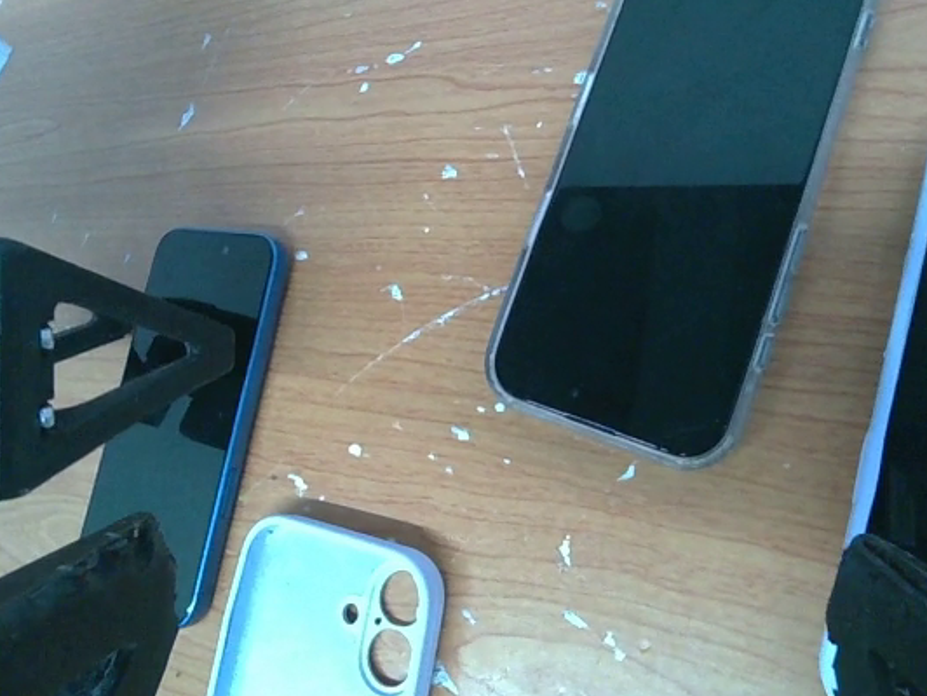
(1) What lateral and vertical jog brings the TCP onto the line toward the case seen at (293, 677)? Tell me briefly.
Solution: 6.8 centimetres to the left and 13.0 centimetres down.
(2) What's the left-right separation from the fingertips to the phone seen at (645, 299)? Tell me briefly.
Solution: Just about 3.9 centimetres to the right.
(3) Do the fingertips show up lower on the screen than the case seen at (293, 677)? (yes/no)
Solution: No.
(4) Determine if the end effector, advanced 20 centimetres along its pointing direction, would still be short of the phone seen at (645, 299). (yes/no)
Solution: no
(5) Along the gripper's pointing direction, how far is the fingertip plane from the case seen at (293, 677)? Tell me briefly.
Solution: Something like 7.0 centimetres.
